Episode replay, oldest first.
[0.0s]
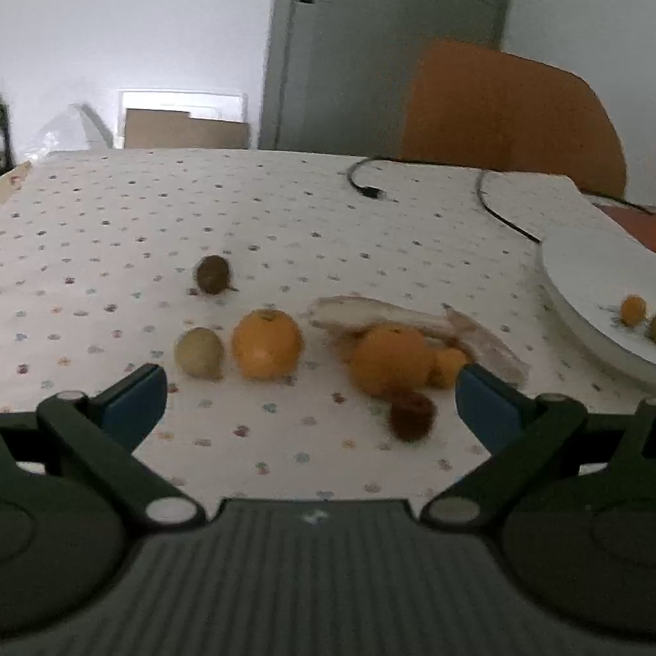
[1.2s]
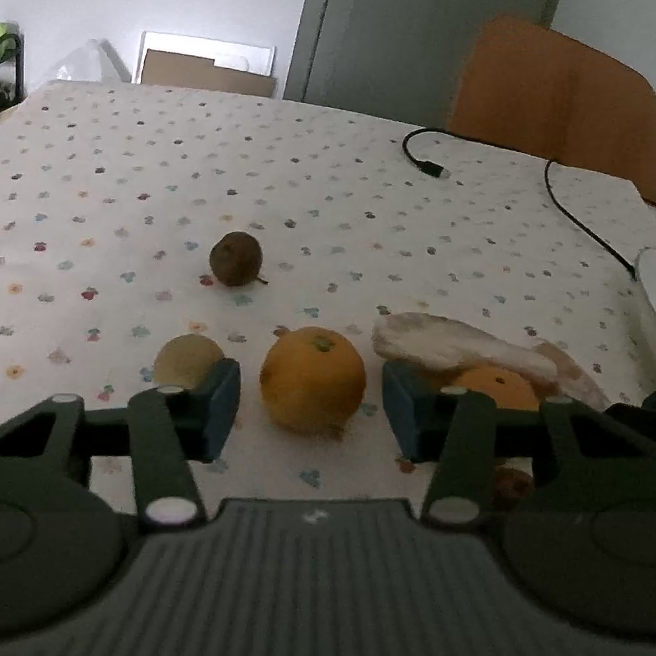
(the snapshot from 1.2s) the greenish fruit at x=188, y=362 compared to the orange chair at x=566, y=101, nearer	the greenish fruit
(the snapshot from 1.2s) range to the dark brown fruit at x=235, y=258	0.22 meters
